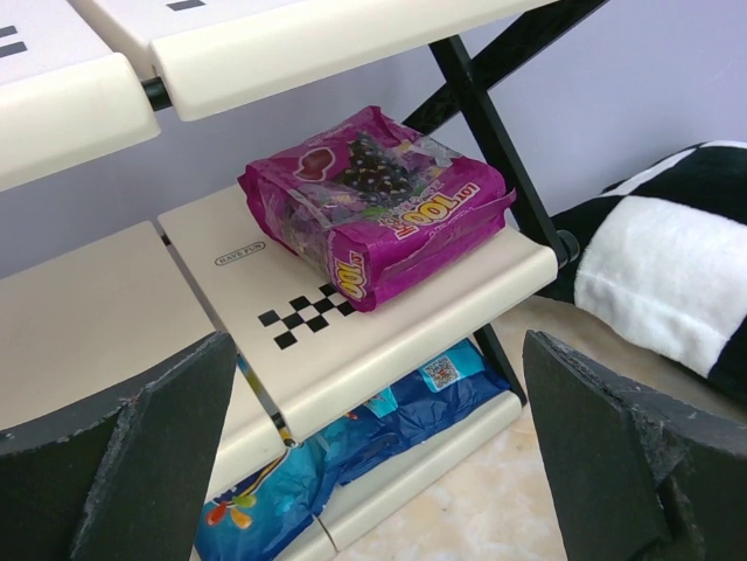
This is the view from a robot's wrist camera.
[request] If I slice the image with a vertical cut through the gripper, which piece, right or left, would not contain the top tier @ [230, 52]?
[reply] Right.
[request] In normalised coordinates running from -1 at the right edge to +1 at the left edge, is the top tier's horizontal coordinate negative or positive?
[reply] Positive.
